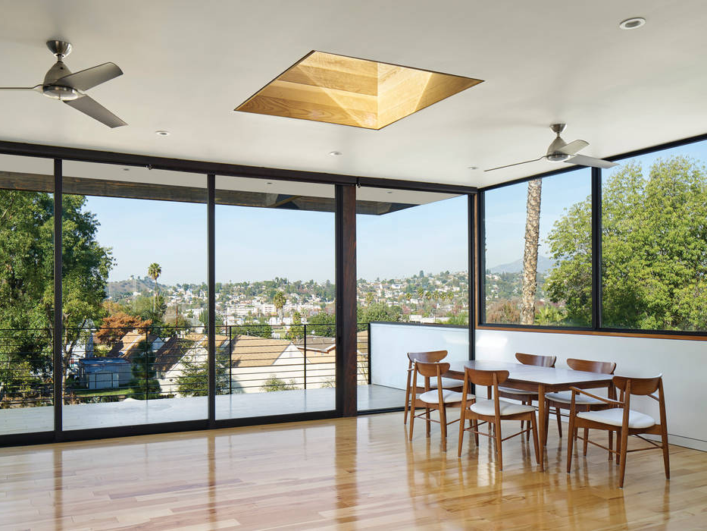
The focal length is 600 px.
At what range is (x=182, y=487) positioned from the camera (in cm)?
431

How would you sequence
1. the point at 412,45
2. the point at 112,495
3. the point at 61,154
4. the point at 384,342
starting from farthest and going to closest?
the point at 384,342 → the point at 61,154 → the point at 112,495 → the point at 412,45

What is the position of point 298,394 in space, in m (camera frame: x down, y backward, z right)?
(1.50, -6.91, -0.63)

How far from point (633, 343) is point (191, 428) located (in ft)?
15.0

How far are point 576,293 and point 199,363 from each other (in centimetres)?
418

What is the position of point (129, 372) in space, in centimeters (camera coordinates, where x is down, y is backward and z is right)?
(107, -602, -225)

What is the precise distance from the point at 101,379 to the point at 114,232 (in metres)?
1.47

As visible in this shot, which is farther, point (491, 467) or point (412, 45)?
point (491, 467)

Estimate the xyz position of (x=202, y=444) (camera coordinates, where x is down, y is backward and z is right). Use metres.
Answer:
(1.68, -5.63, -1.42)

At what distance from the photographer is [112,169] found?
6.07m

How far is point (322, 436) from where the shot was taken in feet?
19.6

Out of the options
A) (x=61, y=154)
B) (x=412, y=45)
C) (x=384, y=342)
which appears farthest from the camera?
(x=384, y=342)

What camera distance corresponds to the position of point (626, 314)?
6.05 meters

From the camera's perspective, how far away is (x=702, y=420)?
527 centimetres

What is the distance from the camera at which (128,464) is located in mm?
4911

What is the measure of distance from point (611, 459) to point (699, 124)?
9.64ft

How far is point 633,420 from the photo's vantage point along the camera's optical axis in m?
4.45

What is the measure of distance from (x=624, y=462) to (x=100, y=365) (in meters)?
4.76

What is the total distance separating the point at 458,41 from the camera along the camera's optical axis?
3.38m

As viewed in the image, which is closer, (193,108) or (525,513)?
(525,513)

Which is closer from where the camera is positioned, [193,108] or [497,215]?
[193,108]

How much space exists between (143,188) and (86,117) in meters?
1.64

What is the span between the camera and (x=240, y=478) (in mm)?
4529
